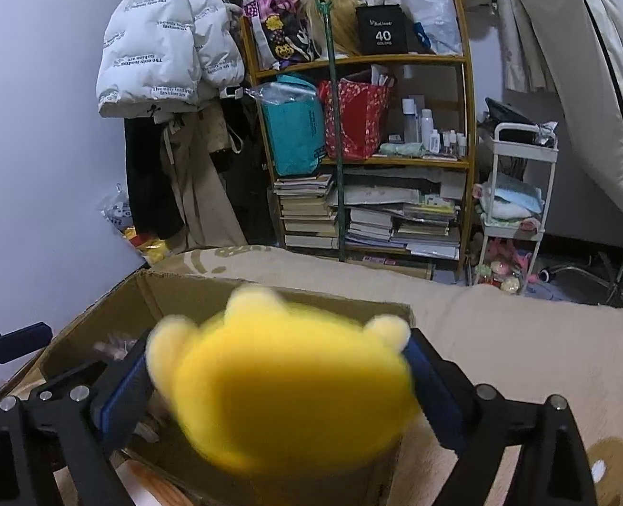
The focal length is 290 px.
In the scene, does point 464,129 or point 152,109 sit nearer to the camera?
point 152,109

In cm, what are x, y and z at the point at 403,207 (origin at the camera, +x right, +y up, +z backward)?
(30.8, 15.1, -94.4)

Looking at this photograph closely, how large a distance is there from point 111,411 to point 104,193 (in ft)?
3.939

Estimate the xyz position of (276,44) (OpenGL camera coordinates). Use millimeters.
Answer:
(-95, 651, -750)

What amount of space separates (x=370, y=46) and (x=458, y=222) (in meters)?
0.633

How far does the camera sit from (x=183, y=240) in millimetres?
1049

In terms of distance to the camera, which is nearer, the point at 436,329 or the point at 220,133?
the point at 436,329

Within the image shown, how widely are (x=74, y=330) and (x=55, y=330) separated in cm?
105.7

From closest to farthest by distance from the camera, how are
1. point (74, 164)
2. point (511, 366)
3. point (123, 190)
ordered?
point (511, 366) → point (74, 164) → point (123, 190)

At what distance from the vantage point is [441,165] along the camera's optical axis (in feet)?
2.650

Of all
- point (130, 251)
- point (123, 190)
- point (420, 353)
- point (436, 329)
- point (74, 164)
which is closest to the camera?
point (420, 353)

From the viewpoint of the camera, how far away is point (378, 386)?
7.6 cm

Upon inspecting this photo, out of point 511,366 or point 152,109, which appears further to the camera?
point 152,109

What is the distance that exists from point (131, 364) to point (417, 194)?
97.6 centimetres

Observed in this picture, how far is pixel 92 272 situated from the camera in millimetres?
947

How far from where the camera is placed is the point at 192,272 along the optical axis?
0.475 meters

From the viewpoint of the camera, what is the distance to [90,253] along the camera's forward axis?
930 millimetres

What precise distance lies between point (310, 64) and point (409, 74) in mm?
408

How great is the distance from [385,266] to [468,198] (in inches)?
15.24

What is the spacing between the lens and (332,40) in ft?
2.304

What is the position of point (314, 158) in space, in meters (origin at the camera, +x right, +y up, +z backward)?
(0.012, 0.303, -0.915)

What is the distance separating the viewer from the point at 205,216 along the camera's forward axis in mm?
1056

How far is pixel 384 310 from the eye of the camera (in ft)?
0.615
